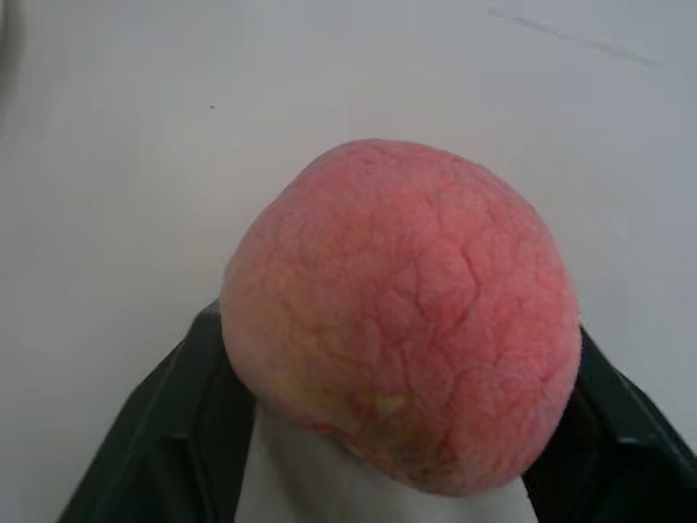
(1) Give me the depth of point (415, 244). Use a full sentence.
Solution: Point (415, 244) lies at roughly 57 mm from the camera.
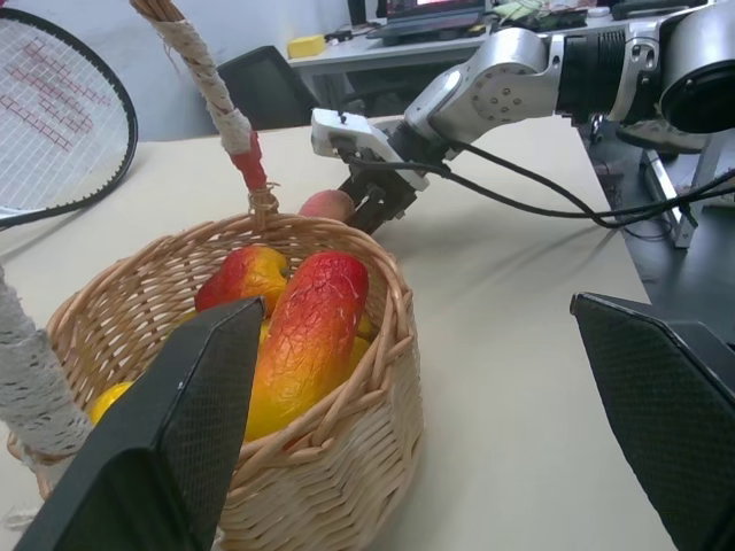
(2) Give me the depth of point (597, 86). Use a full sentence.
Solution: Point (597, 86) lies at roughly 323 mm from the camera.
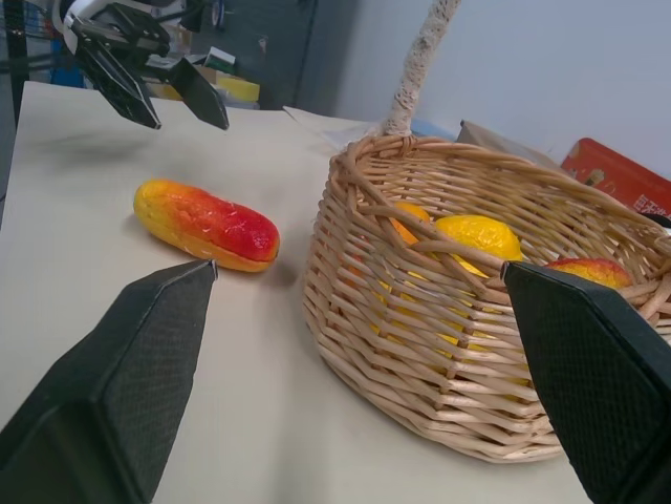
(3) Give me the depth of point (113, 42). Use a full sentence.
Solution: Point (113, 42) lies at roughly 303 mm from the camera.
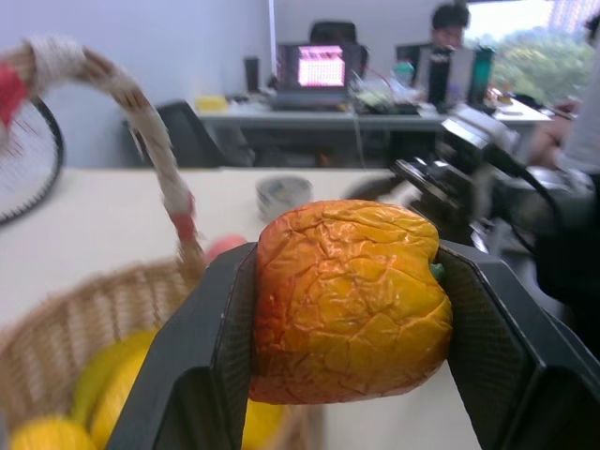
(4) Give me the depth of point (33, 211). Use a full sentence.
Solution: Point (33, 211) lies at roughly 654 mm from the camera.
